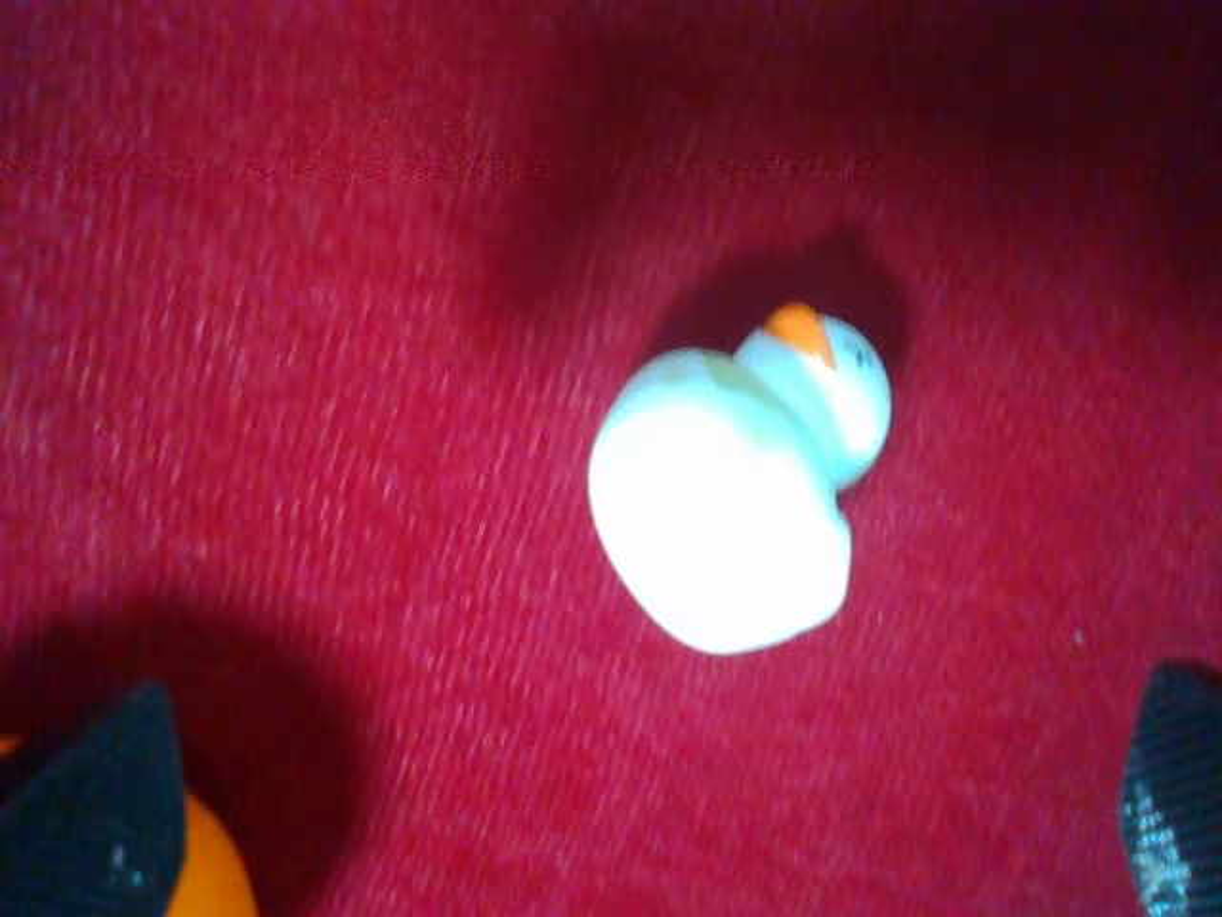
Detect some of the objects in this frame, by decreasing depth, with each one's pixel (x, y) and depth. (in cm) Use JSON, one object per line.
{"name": "orange round object", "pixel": [212, 879], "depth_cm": 19.3}
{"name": "white rubber duck", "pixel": [715, 478], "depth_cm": 16.7}

